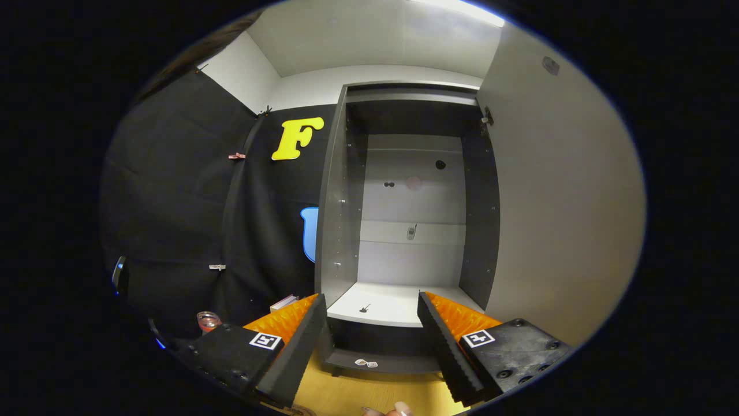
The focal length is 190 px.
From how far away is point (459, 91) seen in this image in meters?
0.346

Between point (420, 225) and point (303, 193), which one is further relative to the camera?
point (303, 193)

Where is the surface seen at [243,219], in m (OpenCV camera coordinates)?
(-0.673, 0.045, 0.811)

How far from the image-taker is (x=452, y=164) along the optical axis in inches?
23.06

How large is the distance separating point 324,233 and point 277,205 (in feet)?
2.029

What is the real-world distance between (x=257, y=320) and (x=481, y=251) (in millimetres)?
463

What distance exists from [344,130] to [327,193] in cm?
19.4

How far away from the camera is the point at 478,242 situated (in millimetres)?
419

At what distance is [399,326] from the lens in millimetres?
296

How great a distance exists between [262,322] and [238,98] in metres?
1.400

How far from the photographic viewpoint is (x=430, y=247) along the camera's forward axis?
54.3 cm

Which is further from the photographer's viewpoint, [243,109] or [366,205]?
[243,109]

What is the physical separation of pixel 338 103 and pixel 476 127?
38.2 centimetres

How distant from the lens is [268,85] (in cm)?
98.2

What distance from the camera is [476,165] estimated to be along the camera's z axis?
45.7 cm

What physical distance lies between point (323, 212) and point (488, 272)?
14.87 inches

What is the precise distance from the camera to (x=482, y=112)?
0.326m

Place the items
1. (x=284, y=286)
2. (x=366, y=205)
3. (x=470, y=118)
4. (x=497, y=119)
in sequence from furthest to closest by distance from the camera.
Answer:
(x=284, y=286) → (x=366, y=205) → (x=470, y=118) → (x=497, y=119)

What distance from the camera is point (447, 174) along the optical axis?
0.582 m

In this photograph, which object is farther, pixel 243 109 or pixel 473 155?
pixel 243 109

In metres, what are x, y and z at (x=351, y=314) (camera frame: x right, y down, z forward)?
(-0.041, 0.239, 0.329)

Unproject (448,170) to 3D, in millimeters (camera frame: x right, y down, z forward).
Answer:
(266, -163, 584)

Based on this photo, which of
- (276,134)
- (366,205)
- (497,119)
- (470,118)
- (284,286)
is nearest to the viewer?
(497,119)
